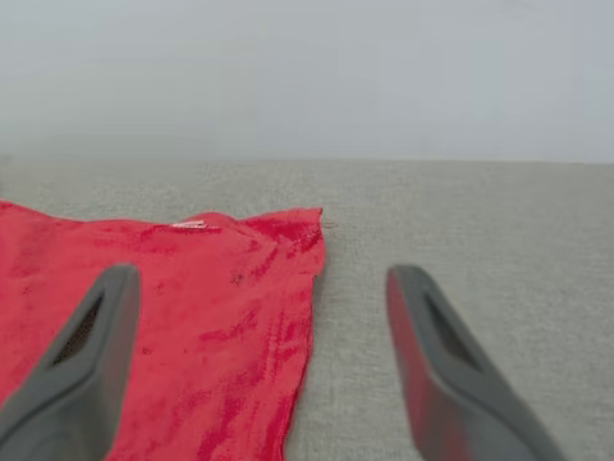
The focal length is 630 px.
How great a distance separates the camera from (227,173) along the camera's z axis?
1.441 ft

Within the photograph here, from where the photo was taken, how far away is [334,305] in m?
0.302

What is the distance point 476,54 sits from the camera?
0.585m

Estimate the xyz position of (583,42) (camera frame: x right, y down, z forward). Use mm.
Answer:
(243, -166, 573)

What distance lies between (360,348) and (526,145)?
16.48 inches

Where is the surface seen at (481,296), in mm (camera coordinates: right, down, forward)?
(84, 32, 311)

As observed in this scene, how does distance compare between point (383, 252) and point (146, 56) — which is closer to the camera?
point (383, 252)

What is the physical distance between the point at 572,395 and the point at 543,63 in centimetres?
40.4

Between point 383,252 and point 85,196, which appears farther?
point 85,196

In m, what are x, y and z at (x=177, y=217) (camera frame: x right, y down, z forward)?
(-0.079, -0.009, 0.373)

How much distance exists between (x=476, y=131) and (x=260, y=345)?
1.397ft

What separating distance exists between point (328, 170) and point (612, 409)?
0.794ft

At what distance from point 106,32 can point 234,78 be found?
0.431 ft

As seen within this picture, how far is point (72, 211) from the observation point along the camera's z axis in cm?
38.1

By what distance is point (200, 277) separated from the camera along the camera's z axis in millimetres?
314

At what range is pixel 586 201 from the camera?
1.314 ft

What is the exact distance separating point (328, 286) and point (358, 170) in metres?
0.146

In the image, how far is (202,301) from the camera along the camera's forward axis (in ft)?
0.980

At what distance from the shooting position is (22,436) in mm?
70

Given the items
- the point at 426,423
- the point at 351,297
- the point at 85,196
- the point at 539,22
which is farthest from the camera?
the point at 539,22

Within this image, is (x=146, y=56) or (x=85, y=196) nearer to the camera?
(x=85, y=196)

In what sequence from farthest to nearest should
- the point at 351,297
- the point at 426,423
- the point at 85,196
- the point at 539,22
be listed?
1. the point at 539,22
2. the point at 85,196
3. the point at 351,297
4. the point at 426,423

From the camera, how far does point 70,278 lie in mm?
317
